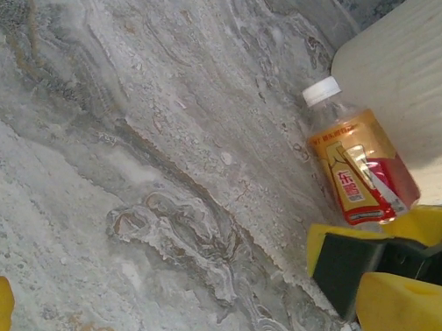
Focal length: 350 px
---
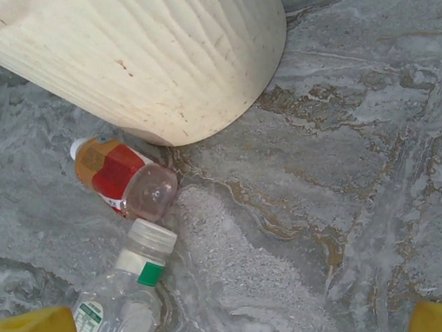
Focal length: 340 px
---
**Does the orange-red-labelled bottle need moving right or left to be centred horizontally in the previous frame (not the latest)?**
left

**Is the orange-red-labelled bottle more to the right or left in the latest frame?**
left

